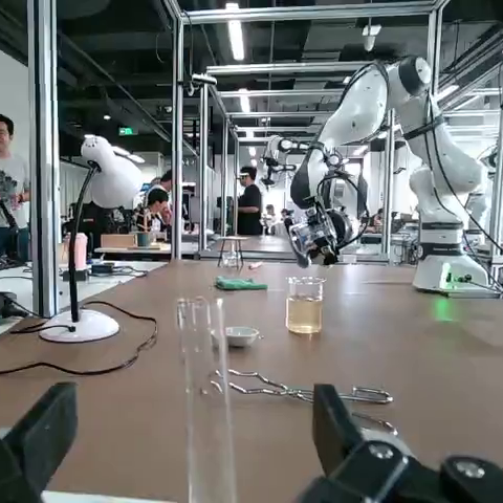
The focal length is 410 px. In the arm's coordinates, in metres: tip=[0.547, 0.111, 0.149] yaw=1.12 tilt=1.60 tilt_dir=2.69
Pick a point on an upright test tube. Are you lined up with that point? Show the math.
Upright test tube: pixel (203, 398)
Where the gripper would land, going straight down: below the image
Gap right in the image ≈ -0.013 m
Gap up in the image ≈ 0.252 m
Image right, in the arm's axes = (cos(yaw), sin(yaw)) = (cos(1.12), sin(1.12)) = (0.436, 0.900)
Image up, in the arm's axes = (-sin(yaw), cos(yaw)) = (-0.900, 0.436)
Move = gap right × image right + gap up × image up = -0.013 × (0.436, 0.900) + 0.252 × (-0.900, 0.436) = (-0.232, 0.098) m
Target = tip + move = (0.547, 0.111) + (-0.232, 0.098) = (0.315, 0.209) m
Distance to move = √((-0.232)² + 0.098²) = 0.252 m
Lined up (within 0.02 m)? 0.252 ≥ 0.02, so no
